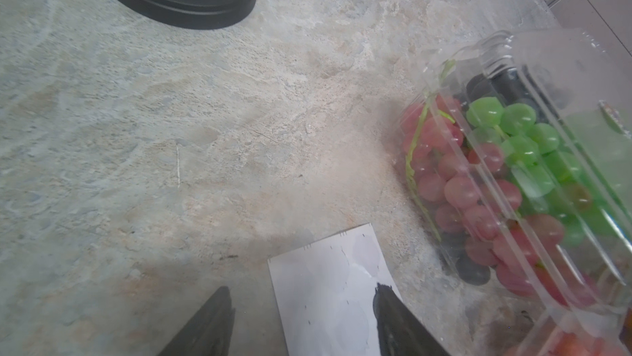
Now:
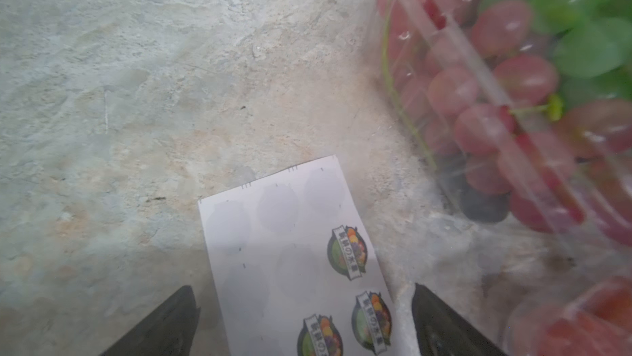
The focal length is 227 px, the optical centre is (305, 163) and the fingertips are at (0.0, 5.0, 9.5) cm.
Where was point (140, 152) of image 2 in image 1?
[212, 208]
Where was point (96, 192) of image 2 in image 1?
[169, 248]
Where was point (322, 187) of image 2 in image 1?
[365, 251]
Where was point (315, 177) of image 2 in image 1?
[359, 241]
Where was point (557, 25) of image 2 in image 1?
[513, 163]
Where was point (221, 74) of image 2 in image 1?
[282, 144]
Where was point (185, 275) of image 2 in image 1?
[258, 334]
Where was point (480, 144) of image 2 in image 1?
[486, 233]
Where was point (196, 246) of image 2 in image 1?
[267, 304]
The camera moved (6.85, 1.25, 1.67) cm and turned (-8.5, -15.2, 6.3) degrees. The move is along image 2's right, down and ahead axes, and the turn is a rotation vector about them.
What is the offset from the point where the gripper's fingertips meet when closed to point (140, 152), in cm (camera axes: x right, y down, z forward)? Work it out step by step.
In image 1: (212, 208)
Lens distortion: small
Corrected for the turn = (212, 208) rotated by (8.5, 15.2, -6.3) degrees = (281, 178)
Parallax in x = 281 − 140 = 141 px
Pixels from centre = 281 − 305 = -24 px
Depth = (focal length × move right − pixels from centre × move ahead) ÷ parallax = (227 × 6.85 − (-24) × 1.67) ÷ 141 = (1554.95 − (-40.08)) ÷ 141 = 1595.03 ÷ 141 = 11.3 cm
Right of the camera = (x − centre x) × depth ÷ focal length = (140 − 305) × 11.3 ÷ 227 = -8.2 cm
Down from the camera = (y − centre y) × depth ÷ focal length = (152 − 163) × 11.3 ÷ 227 = -0.5 cm
From the fingertips = (right, down, depth) − fingertips = (-8.2, -0.5, 11.3) − (0.0, 5.0, 9.5) = (-8.2, -5.5, 1.8) cm
Between the fingers? no
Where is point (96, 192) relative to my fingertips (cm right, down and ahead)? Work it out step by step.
In image 1: (169, 248)
Lens distortion: small
Corrected for the turn = (169, 248) rotated by (8.5, 15.2, -6.3) degrees = (252, 214)
Parallax in x = 252 − 96 = 156 px
Pixels from centre = 252 − 305 = -53 px
Depth = (focal length × move right − pixels from centre × move ahead) ÷ parallax = (227 × 6.85 − (-53) × 1.67) ÷ 156 = (1554.95 − (-88.51)) ÷ 156 = 1643.46 ÷ 156 = 10.5 cm
Right of the camera = (x − centre x) × depth ÷ focal length = (96 − 305) × 10.5 ÷ 227 = -9.7 cm
Down from the camera = (y − centre y) × depth ÷ focal length = (192 − 163) × 10.5 ÷ 227 = 1.3 cm
From the fingertips = (right, down, depth) − fingertips = (-9.7, 1.3, 10.5) − (0.0, 5.0, 9.5) = (-9.7, -3.7, 1.0) cm
Between the fingers? no
